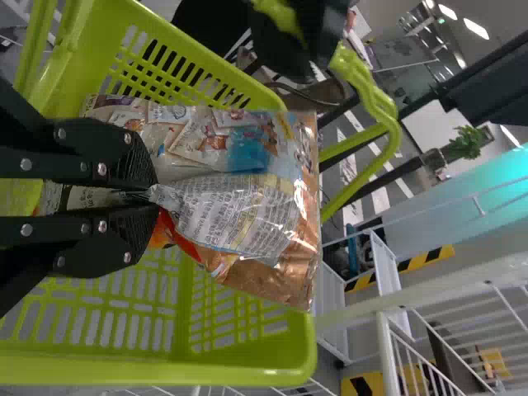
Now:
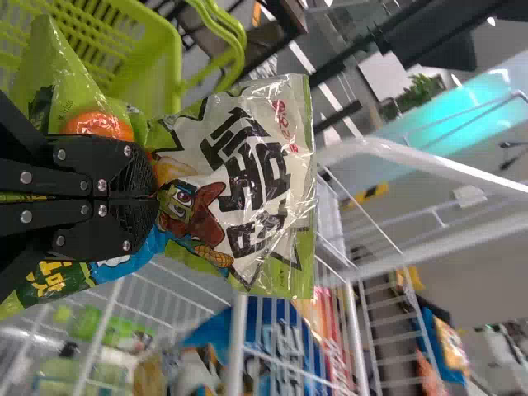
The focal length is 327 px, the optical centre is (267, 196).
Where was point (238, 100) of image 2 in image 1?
moved
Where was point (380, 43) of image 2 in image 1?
[443, 100]
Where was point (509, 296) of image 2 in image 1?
out of view
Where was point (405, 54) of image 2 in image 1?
[471, 112]
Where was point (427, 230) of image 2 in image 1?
[510, 305]
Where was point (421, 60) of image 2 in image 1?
[491, 118]
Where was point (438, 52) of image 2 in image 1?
[510, 109]
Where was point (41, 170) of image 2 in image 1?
on the gripper
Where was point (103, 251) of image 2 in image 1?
on the gripper
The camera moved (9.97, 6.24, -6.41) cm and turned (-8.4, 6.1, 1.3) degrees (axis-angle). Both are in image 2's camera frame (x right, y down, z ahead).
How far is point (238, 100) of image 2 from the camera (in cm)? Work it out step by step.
Match in image 1: it moved, so can't triangulate
Estimated depth ≈ 15.9 cm
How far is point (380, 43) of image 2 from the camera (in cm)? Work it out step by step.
Match in image 1: (443, 100)
Lens distortion: small
Without the rotation = (443, 100) rotated by (8.4, -6.1, -1.3) degrees = (406, 48)
Disparity in x = 406 - 380 = 26 px
Pixels from centre = 406 - 267 = 139 px
Depth = (focal length * move right - pixels from centre * move ahead) / disparity = (327 * 9.97 - 139 * (-6.41)) / 26 = (3260.19 - (-890.99)) / 26 = 4151.18 / 26 = 159.7 cm
